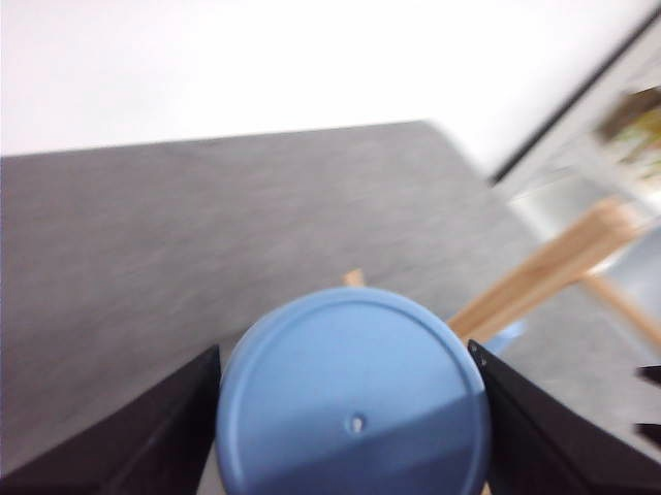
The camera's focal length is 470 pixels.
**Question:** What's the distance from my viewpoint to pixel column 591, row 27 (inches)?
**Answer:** 44.6 inches

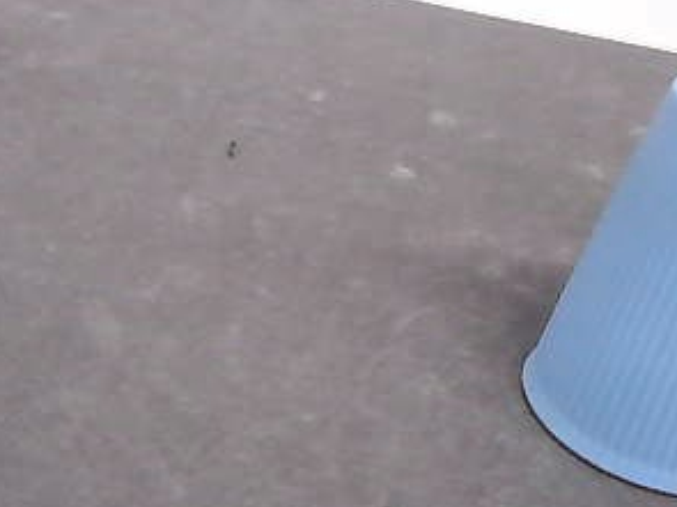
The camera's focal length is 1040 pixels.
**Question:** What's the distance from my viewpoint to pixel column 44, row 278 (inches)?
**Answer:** 14.0 inches

